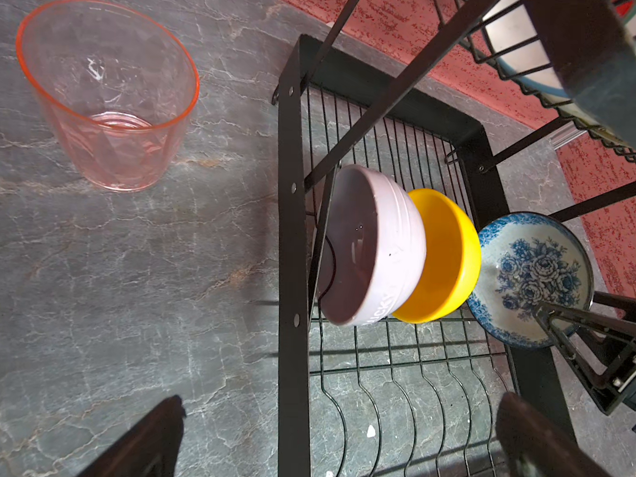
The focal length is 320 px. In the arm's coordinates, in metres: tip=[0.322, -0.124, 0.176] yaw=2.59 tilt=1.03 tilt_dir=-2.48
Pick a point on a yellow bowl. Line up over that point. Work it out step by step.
Yellow bowl: at (448, 279)
Going straight down, the gripper lands at: (215, 409)
Gap right in the image ~ 0.138 m
Gap up in the image ~ 0.083 m
Image right, in the arm's axes = (cos(yaw), sin(yaw)) = (cos(2.59), sin(2.59)) = (-0.852, 0.524)
Image up, in the arm's axes = (-sin(yaw), cos(yaw)) = (-0.524, -0.852)
Move = gap right * image right + gap up * image up = 0.138 * (-0.852, 0.524) + 0.083 * (-0.524, -0.852) = (-0.161, 0.002) m
Goal = tip + move = (0.322, -0.124) + (-0.161, 0.002) = (0.161, -0.122) m
Distance to move = sqrt((-0.161)**2 + 0.002**2) = 0.161 m
Lined up before the move (within 0.02 m)? 0.161 >= 0.02, so no
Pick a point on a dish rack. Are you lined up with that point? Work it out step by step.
Dish rack: at (389, 391)
Going straight down, the gripper lands at: (215, 409)
Gap right in the image ~ 0.154 m
Gap up in the image ~ 0.014 m
Image right, in the arm's axes = (cos(yaw), sin(yaw)) = (cos(2.59), sin(2.59)) = (-0.852, 0.524)
Image up, in the arm's axes = (-sin(yaw), cos(yaw)) = (-0.524, -0.852)
Move = gap right * image right + gap up * image up = 0.154 * (-0.852, 0.524) + 0.014 * (-0.524, -0.852) = (-0.139, 0.069) m
Goal = tip + move = (0.322, -0.124) + (-0.139, 0.069) = (0.183, -0.055) m
Distance to move = sqrt((-0.139)**2 + 0.069**2) = 0.155 m
Lined up (within 0.02 m)? 0.155 >= 0.02, so no
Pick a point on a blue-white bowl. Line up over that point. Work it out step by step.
Blue-white bowl: at (537, 267)
Going straight down, the gripper lands at: (215, 409)
Gap right in the image ~ 0.259 m
Gap up in the image ~ 0.113 m
Image right, in the arm's axes = (cos(yaw), sin(yaw)) = (cos(2.59), sin(2.59)) = (-0.852, 0.524)
Image up, in the arm's axes = (-sin(yaw), cos(yaw)) = (-0.524, -0.852)
Move = gap right * image right + gap up * image up = 0.259 * (-0.852, 0.524) + 0.113 * (-0.524, -0.852) = (-0.280, 0.039) m
Goal = tip + move = (0.322, -0.124) + (-0.280, 0.039) = (0.042, -0.085) m
Distance to move = sqrt((-0.280)**2 + 0.039**2) = 0.283 m
Lined up before the move (within 0.02 m)? 0.283 >= 0.02, so no
